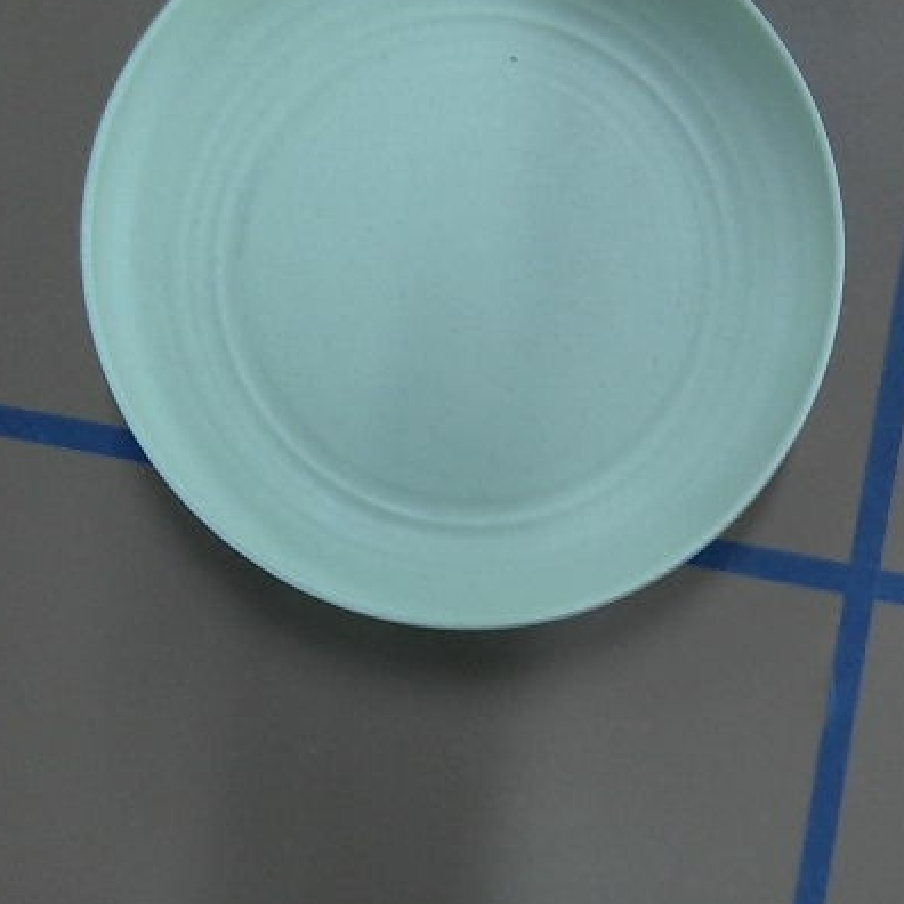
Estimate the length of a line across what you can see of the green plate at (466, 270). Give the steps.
Physical size ≈ 22.7 cm
Edges: (90, 307), (836, 307)
Size in the image = 836 - 90 = 746 px
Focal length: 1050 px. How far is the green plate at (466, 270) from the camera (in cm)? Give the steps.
Distance = focal length · physical size / size in the image = 1050 · 22.7 / 746 = 32.0 cm
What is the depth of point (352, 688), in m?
0.346
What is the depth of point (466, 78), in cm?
34.4
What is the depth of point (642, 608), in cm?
35.0
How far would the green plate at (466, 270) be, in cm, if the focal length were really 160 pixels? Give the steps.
Distance = focal length · physical size / size in the image = 160 · 22.7 / 746 = 4.9 cm
